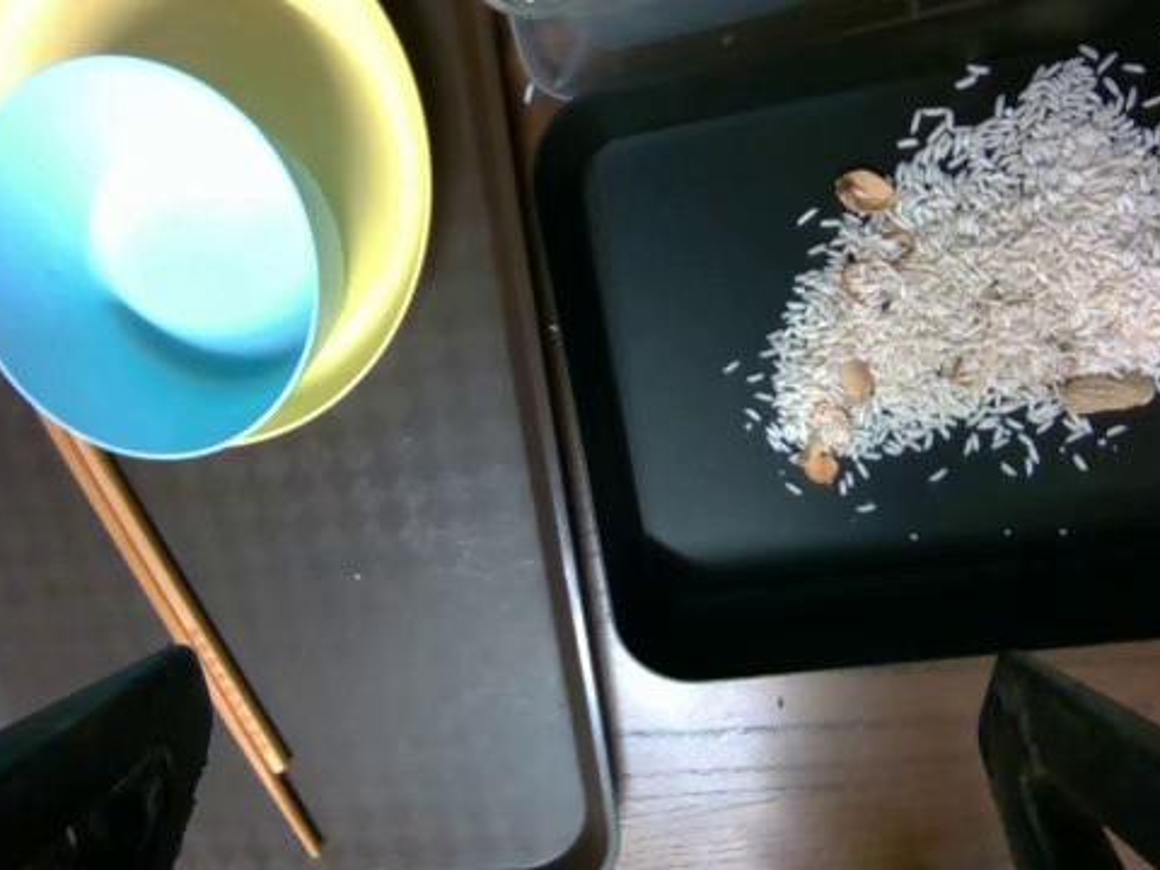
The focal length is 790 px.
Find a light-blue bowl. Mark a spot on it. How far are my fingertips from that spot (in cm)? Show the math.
Where the fingertips would meet: at (583, 719), depth ≈ 9.5 cm
Light-blue bowl: at (134, 233), depth ≈ 28.0 cm
Forward = object depth - fingertip depth = 28.0 - 9.5 = 18.5 cm
Right of the fingertips ≈ -16.2 cm
Down from the fingertips ≈ -10.6 cm
Total distance = √(forward² + right² + down²) = √(18.5² + (-16.2)² + (-10.6)²) = 26.8 cm
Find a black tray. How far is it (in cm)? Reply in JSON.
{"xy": [767, 581], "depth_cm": 29.0}
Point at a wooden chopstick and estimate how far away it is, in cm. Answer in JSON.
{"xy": [105, 491], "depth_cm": 31.0}
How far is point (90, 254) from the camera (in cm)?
28.0
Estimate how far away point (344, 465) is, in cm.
29.8
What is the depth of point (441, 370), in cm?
28.4
